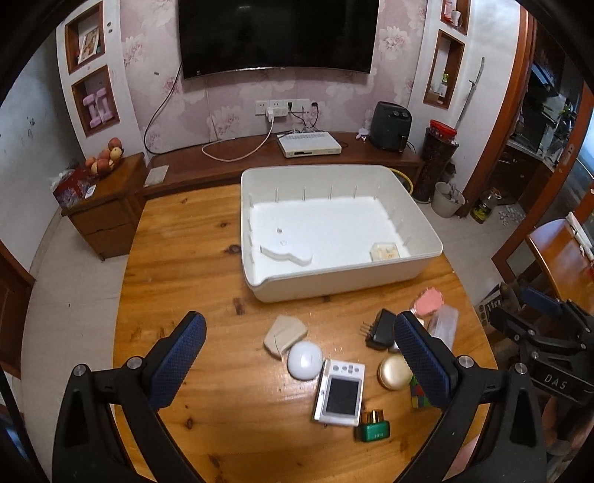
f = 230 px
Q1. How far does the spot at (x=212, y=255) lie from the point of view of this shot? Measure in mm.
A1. Approximately 382 millimetres.

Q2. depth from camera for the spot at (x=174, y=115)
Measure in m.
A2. Around 1.021 metres.

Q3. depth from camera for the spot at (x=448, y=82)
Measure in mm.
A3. Looks like 1039 millimetres.

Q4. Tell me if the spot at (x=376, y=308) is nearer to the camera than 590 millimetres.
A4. yep

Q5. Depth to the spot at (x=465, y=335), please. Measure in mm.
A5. Estimated at 303 millimetres.

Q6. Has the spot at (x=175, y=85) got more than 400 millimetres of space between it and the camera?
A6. yep

